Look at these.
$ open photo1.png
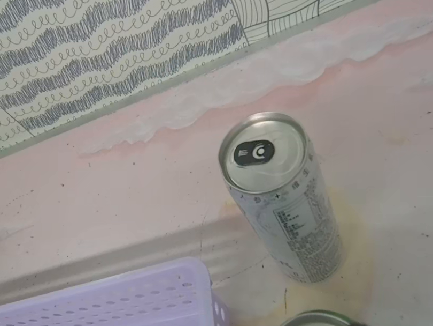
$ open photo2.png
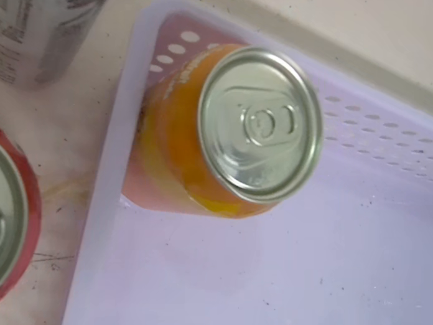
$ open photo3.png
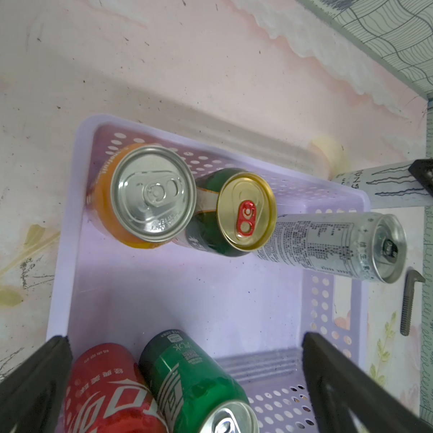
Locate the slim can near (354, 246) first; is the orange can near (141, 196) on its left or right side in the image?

left

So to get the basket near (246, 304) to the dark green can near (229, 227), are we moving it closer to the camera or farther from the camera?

closer

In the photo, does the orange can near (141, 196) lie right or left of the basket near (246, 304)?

left

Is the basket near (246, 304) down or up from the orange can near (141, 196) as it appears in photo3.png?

down

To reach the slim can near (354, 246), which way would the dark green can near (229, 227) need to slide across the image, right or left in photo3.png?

right

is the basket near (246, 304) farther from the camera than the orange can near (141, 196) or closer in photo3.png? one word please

farther

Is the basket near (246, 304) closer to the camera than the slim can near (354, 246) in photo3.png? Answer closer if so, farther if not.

farther

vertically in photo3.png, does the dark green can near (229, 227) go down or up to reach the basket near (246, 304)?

down

